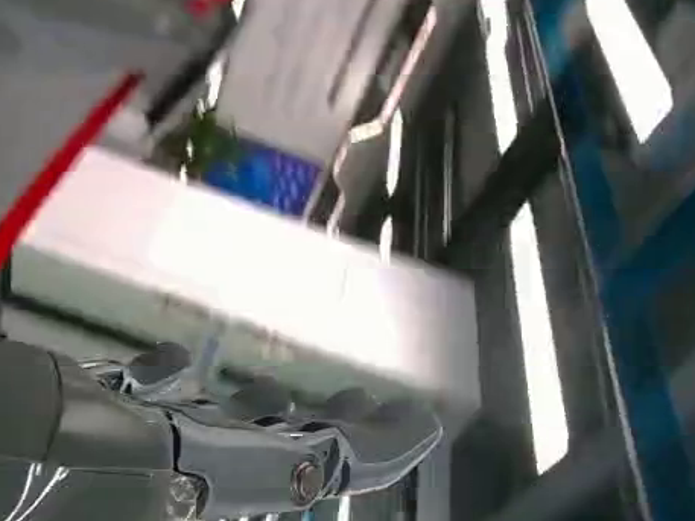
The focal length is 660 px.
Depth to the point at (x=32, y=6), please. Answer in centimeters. The depth is 141 centimetres.
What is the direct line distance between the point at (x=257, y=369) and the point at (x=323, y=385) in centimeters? Roughly 40 centimetres.
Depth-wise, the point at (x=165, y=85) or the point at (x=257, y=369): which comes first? The point at (x=165, y=85), it seems.
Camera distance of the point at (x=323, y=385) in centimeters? I'd estimate 393 centimetres.
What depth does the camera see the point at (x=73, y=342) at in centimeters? 398 centimetres.
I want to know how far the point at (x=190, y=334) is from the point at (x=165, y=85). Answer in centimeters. Approximately 244 centimetres.
